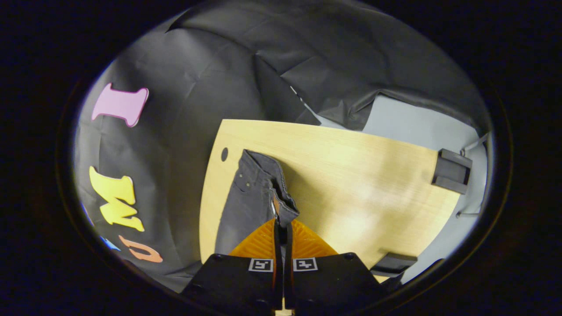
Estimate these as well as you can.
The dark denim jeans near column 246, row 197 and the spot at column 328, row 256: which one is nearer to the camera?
the spot at column 328, row 256
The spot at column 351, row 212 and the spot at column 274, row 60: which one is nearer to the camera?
the spot at column 351, row 212
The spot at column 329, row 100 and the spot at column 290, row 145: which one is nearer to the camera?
the spot at column 290, row 145
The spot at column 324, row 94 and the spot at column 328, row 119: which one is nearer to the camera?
the spot at column 324, row 94
